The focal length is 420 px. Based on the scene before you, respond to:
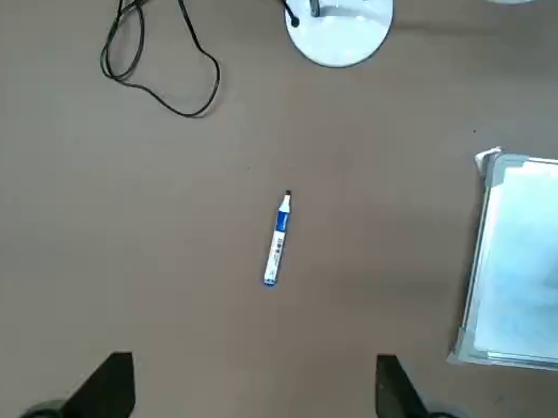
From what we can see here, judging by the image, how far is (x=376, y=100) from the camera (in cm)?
56.5

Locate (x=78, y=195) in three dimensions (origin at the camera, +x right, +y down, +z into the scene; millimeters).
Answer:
(-287, -19, 591)

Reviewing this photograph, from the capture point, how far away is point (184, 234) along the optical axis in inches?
23.22

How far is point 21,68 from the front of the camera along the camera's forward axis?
58.0 centimetres

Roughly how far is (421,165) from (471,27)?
0.191 meters

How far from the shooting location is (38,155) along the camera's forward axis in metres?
0.589

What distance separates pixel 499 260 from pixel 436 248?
0.087 m

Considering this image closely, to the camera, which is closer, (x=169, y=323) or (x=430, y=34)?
(x=430, y=34)

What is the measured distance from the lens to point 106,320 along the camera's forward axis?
60.4 cm

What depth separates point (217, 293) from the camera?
595 millimetres

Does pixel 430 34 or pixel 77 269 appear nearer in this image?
pixel 430 34

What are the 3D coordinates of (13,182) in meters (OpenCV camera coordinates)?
(-0.382, -0.037, 0.593)

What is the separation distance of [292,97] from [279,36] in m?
0.082

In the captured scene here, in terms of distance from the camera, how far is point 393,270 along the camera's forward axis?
58.3 cm

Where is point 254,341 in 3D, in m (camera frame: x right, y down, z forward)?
(-0.036, 0.195, 0.598)

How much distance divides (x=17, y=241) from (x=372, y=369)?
21.76 inches

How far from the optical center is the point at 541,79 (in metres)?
0.555

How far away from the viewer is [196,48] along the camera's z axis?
568mm

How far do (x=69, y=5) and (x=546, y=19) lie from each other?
636 millimetres

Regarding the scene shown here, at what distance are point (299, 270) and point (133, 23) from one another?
0.407 metres
